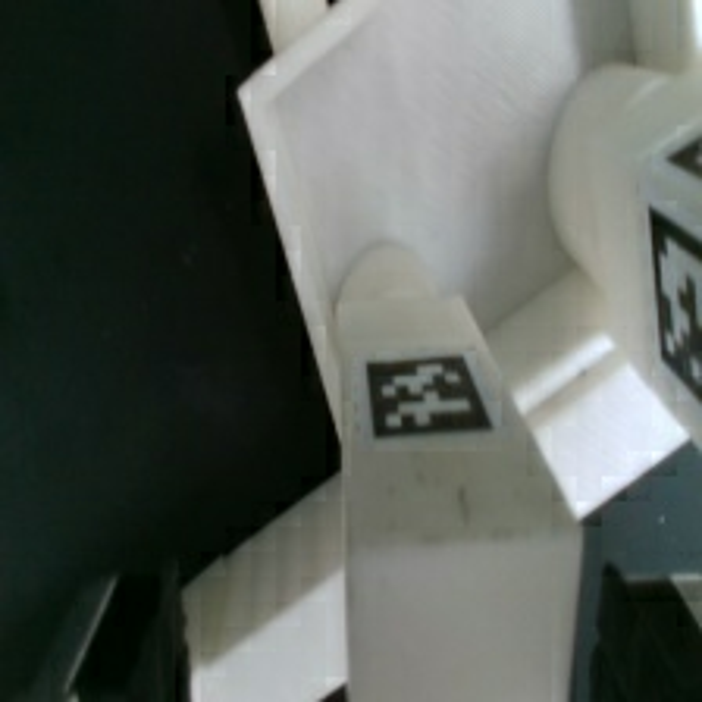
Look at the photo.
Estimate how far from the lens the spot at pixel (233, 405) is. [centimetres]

roughly 15.3 centimetres

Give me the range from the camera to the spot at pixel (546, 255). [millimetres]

roughly 150 millimetres

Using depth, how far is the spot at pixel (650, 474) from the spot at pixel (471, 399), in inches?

roughly 4.5 inches

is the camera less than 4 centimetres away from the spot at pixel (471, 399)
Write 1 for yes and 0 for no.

0

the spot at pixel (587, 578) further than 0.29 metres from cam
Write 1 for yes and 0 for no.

0

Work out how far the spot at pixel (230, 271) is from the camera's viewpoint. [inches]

roughly 5.7 inches

